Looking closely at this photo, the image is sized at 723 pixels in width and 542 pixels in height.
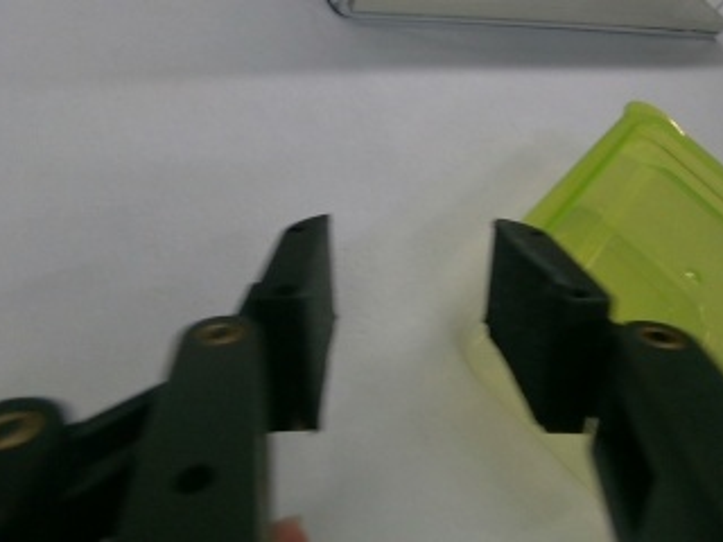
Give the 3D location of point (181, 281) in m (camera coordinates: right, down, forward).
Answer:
(-0.054, 0.003, 0.151)

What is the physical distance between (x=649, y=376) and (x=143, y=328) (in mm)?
125

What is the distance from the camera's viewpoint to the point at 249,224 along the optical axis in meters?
0.170

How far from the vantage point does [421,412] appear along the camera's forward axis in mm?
155

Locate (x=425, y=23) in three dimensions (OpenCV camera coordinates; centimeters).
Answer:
(3.7, -14.2, 27.9)

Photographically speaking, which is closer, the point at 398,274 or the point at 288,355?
the point at 288,355

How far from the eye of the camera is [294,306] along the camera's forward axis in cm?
7.9

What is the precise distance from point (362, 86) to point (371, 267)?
99 mm

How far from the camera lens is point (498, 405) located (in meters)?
0.166

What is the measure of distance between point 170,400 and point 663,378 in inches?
2.57

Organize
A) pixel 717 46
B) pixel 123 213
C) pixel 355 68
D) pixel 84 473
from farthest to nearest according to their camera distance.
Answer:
pixel 717 46
pixel 355 68
pixel 123 213
pixel 84 473

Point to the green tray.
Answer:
(690,260)

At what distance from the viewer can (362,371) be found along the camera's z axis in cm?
15.6

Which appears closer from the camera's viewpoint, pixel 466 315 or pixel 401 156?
pixel 466 315

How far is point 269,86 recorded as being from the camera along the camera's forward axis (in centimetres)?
20.8

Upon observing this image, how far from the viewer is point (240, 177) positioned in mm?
179

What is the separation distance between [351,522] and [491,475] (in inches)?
1.89

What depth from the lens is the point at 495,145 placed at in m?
0.242
